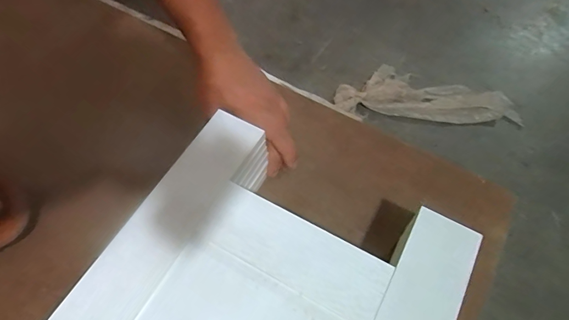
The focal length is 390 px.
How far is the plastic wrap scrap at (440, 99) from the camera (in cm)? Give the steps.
Endpoints: (334, 98), (521, 118)
Real size ≈ 33.2 cm
Apparent size = √((521 - 334)² + (118 - 98)²) = 188 px
Distance = focal length · real size / apparent size = 390 · 33.2 / 188 = 68.9 cm
